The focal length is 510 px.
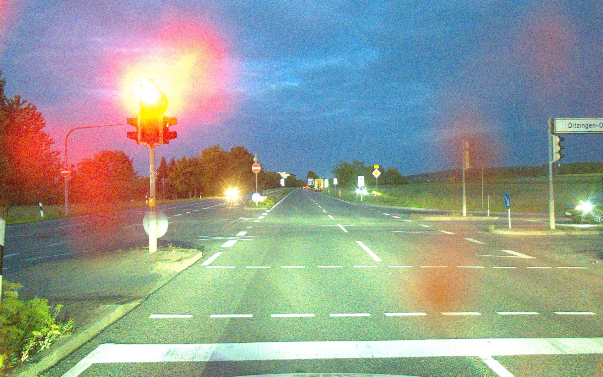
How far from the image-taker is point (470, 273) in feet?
30.0

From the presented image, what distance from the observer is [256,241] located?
47.7 ft

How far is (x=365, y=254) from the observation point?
11637 mm

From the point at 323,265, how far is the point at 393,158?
36.6 metres

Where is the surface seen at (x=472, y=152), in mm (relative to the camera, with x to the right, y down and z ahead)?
(8509, -1618, 25977)

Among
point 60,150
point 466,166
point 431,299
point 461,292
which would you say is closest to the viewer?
point 431,299

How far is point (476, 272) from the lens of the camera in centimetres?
932

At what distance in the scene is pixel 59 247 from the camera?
543 inches

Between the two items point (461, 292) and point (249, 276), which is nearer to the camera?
point (461, 292)

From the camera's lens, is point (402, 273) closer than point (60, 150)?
Yes

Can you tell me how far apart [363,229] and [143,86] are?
34.8 ft

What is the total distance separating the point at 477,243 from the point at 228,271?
8103 millimetres

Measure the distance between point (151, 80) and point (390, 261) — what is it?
20.1 ft

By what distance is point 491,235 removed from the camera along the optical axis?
54.9 ft

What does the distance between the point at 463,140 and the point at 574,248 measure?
43.1 ft

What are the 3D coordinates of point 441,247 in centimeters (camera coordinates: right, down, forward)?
(354, 155, 1330)

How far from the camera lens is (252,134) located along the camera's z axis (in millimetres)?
34927

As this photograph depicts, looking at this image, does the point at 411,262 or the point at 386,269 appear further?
the point at 411,262

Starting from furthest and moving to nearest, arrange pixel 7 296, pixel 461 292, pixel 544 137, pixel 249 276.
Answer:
1. pixel 544 137
2. pixel 249 276
3. pixel 461 292
4. pixel 7 296

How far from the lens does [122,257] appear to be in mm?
10088

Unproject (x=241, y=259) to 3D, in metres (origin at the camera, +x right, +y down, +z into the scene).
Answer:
(-1.39, 1.52, 10.91)

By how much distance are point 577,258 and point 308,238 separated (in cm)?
718

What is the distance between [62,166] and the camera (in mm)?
38944
